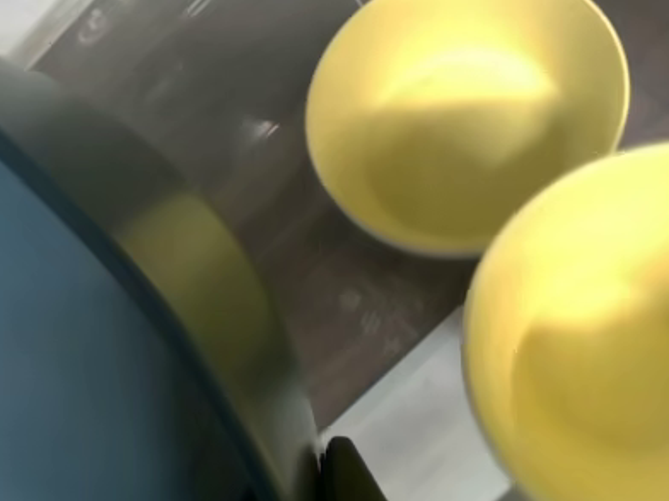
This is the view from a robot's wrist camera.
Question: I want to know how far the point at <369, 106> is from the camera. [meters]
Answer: Roughly 0.253 m

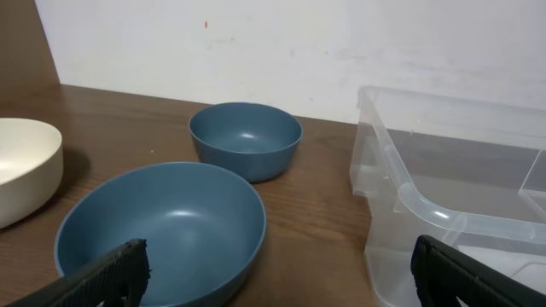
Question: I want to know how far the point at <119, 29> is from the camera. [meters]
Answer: Roughly 0.552 m

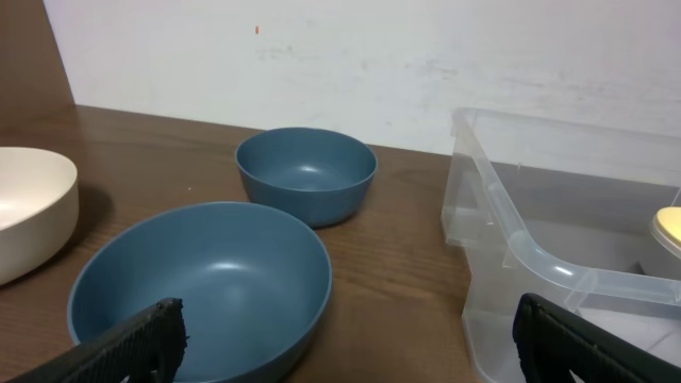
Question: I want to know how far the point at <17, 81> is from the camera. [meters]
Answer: Roughly 0.522 m

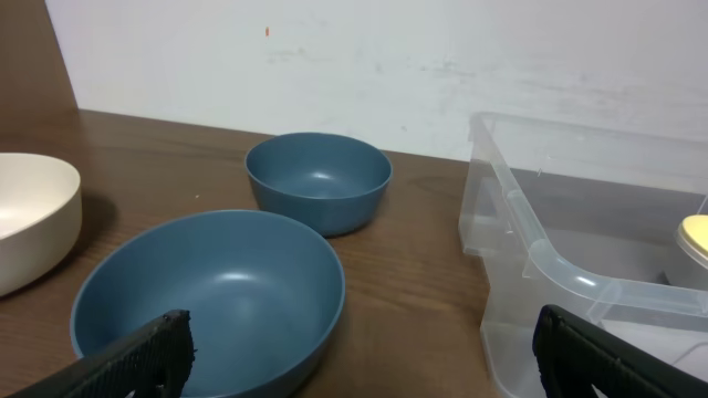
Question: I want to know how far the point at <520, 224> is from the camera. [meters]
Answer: Roughly 0.212 m

